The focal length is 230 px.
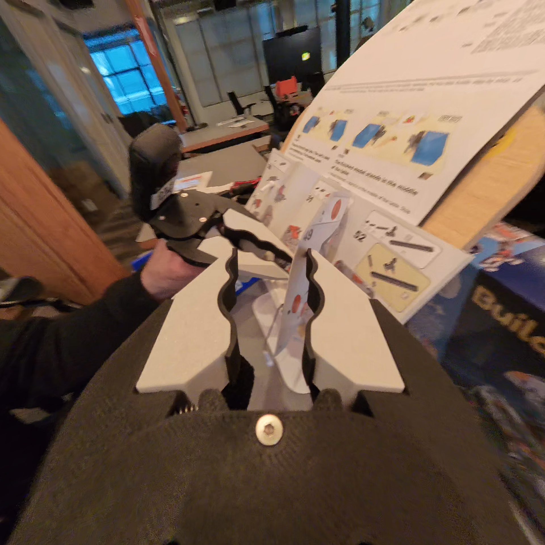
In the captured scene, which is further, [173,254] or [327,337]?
[173,254]

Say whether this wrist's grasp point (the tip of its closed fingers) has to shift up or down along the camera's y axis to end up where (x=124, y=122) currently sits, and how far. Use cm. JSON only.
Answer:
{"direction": "up", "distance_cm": 112.8}

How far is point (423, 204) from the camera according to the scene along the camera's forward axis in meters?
0.170

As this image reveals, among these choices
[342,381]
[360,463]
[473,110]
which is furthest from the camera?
[473,110]

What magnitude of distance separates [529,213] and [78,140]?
539.3 centimetres

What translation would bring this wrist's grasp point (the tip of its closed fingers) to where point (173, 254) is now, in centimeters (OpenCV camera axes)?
(-12.2, -0.7, 12.8)

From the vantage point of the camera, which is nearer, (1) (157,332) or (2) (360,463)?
(2) (360,463)

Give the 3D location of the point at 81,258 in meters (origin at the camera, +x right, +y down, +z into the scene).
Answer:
(-0.579, -0.042, 0.694)

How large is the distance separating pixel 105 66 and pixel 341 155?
7.034m

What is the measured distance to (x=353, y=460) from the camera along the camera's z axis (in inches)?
1.78

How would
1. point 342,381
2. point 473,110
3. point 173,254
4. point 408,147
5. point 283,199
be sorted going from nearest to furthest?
point 342,381 → point 473,110 → point 408,147 → point 173,254 → point 283,199

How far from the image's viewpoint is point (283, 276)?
0.244 m

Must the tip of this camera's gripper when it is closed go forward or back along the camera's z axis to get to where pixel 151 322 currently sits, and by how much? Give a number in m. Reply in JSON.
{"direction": "back", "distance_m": 0.071}

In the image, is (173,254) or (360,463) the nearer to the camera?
(360,463)

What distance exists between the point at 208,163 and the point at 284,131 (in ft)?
10.207

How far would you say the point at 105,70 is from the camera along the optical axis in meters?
4.762

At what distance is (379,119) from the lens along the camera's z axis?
22.8 cm

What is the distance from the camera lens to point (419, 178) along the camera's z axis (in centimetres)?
17.7

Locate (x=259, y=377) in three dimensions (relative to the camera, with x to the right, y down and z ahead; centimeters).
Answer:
(-2.1, 17.2, 37.7)

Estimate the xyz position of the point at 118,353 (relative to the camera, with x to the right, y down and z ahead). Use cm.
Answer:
(-4.7, 2.5, 7.0)

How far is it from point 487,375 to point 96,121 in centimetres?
561.8

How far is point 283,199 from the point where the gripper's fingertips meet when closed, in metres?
0.173

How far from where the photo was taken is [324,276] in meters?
0.106

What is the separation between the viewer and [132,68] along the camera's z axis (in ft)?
15.774

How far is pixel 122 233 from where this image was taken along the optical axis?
292.7 cm

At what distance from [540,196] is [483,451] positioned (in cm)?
222.3

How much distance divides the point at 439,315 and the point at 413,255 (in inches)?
4.62
